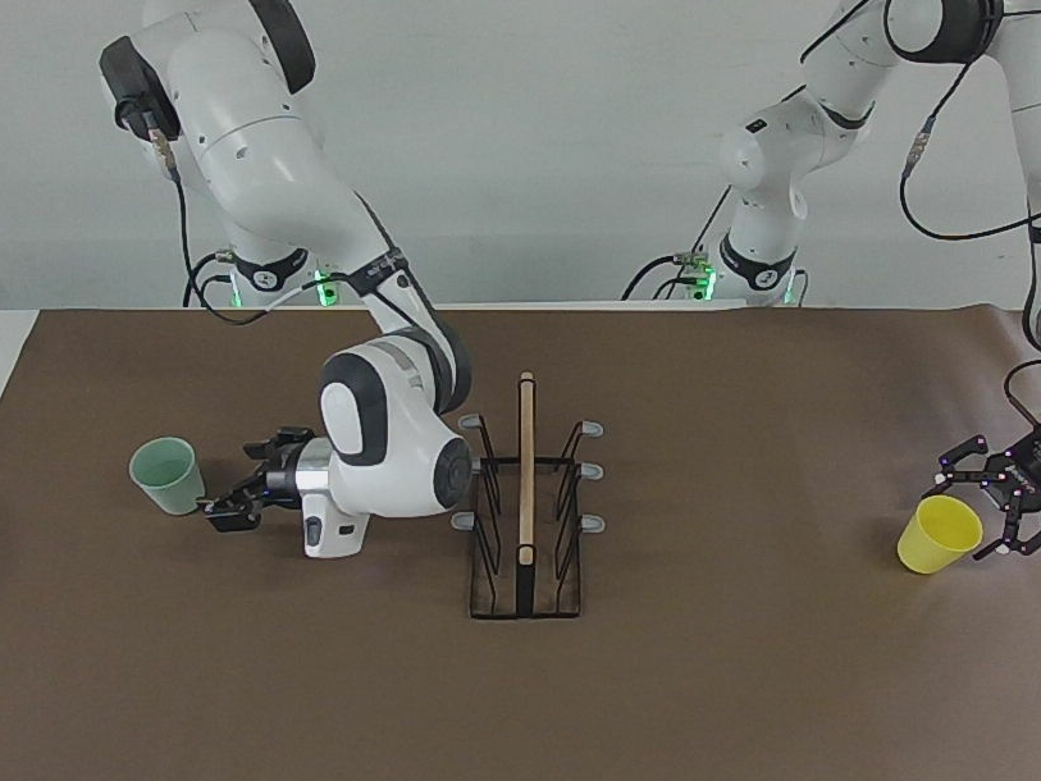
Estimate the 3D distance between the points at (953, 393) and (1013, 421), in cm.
8.9
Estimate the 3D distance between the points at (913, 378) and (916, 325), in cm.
11.7
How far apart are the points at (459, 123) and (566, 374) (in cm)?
78.2
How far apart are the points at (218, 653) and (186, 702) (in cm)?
6.1
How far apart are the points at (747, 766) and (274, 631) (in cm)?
55.5
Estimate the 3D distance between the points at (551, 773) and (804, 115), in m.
0.936
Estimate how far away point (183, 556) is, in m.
0.982
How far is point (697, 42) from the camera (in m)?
1.538
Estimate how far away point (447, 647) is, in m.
0.922
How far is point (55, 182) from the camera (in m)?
1.705
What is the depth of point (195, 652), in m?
0.910
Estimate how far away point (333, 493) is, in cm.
79.8
